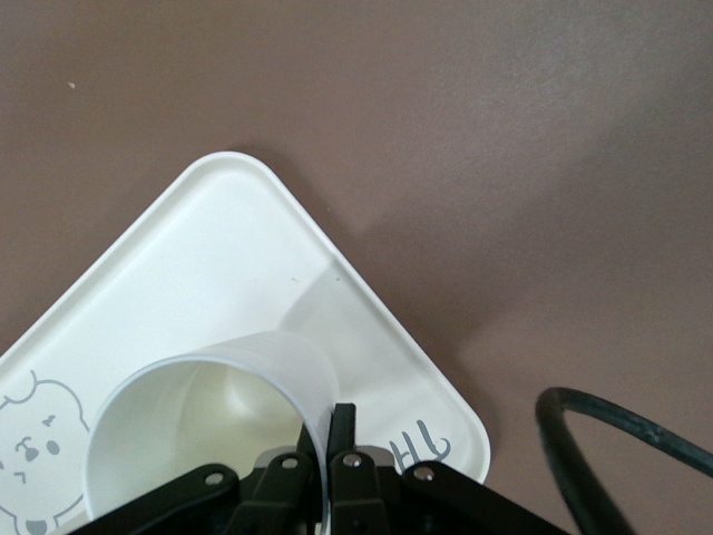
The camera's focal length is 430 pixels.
(1) Does the cup at (x=213, y=414) fall at a range of less than 90 mm from the camera? True or false?
Solution: False
(2) The tray at (x=224, y=246) is how far from the camera? Tell me briefly.
Solution: Looks like 232 mm.
(3) If I'm looking through this camera, how far away is the point at (x=399, y=338)? Tell me briefly.
Solution: Approximately 222 mm.
(4) 90 mm — is the point at (x=338, y=26) closer than that to the camera? True or false?
Solution: False
(5) Under 200 mm from the camera, the point at (x=54, y=166)? True or false?
Solution: False
